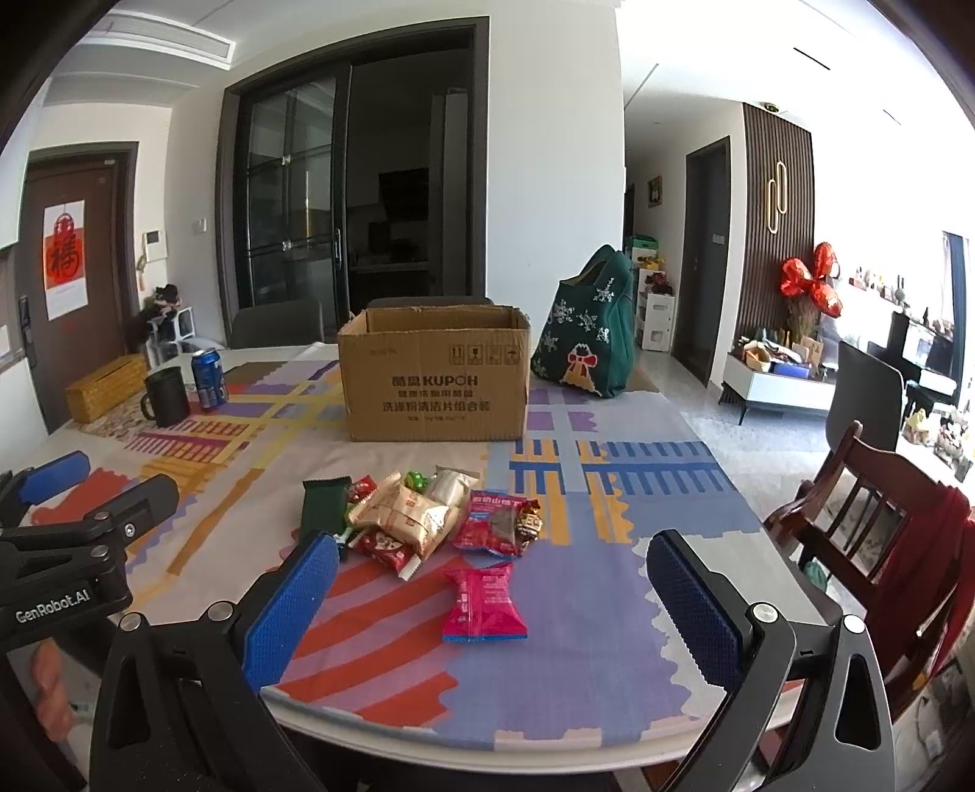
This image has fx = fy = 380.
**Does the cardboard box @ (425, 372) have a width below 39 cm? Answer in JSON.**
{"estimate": true}

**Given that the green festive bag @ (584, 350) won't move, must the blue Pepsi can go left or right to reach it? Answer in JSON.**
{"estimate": "right"}

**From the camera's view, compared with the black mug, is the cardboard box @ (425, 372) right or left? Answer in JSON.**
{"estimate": "right"}

